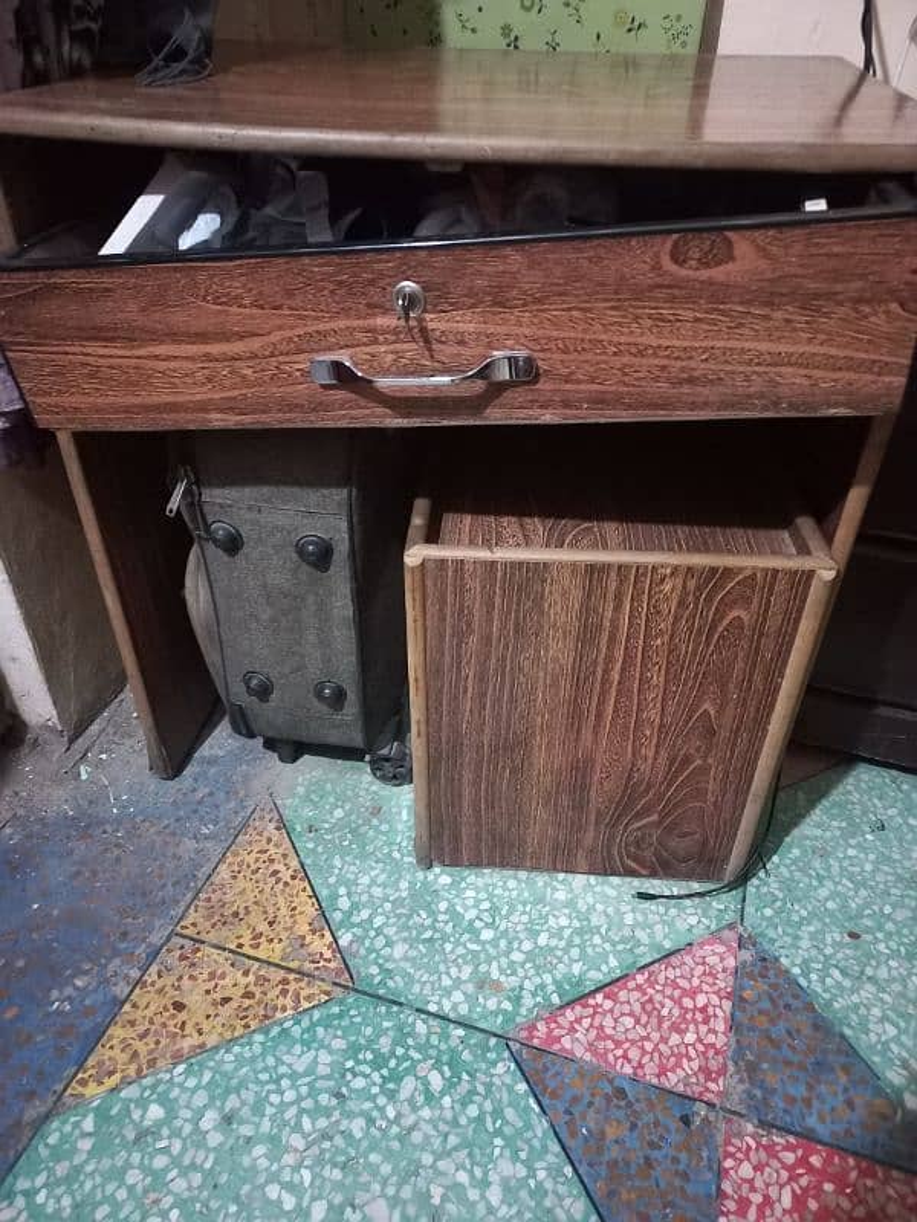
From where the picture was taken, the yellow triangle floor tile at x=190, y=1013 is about 75 centimeters away.
